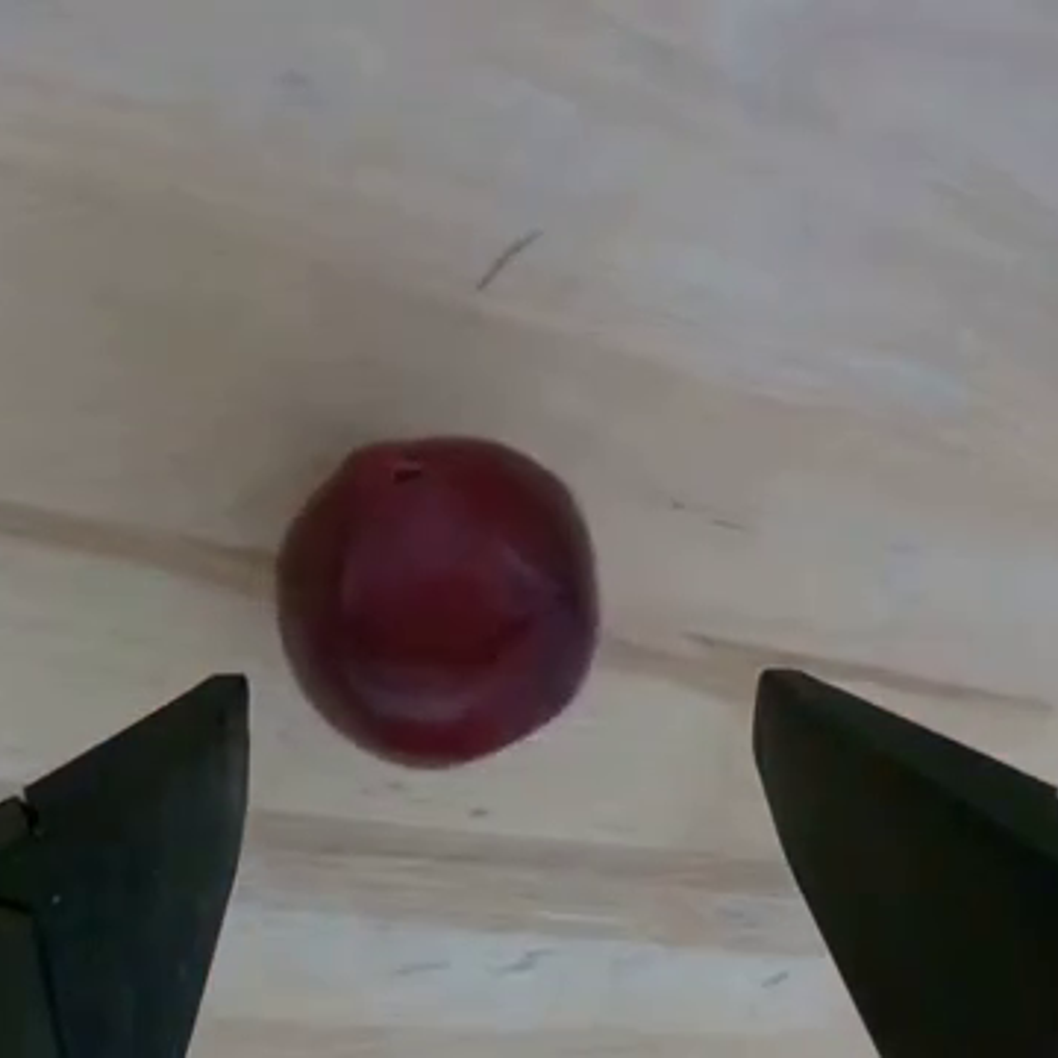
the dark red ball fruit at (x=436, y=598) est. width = 45 millimeters
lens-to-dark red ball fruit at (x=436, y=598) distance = 124 millimeters
